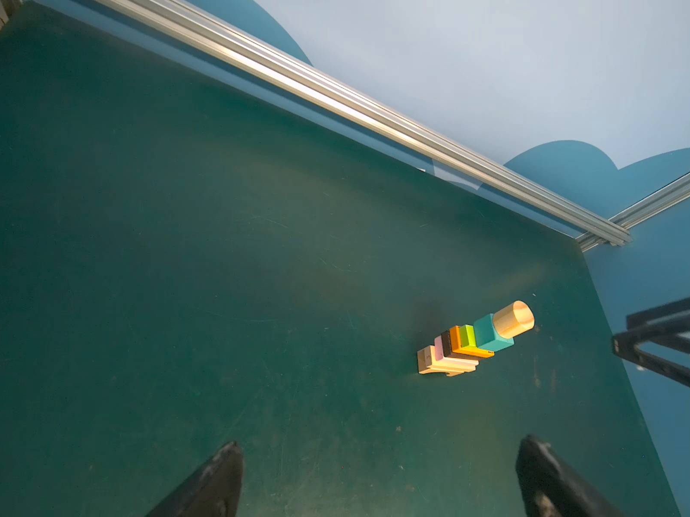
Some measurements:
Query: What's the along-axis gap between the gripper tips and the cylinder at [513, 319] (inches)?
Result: Approximately 7.4 inches.
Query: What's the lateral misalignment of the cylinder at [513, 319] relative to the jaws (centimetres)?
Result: 14.2 centimetres to the right.
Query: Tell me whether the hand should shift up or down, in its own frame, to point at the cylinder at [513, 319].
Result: Down.
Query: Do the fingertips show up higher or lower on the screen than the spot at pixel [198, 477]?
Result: Higher.
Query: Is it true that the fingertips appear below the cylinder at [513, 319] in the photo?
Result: Yes.
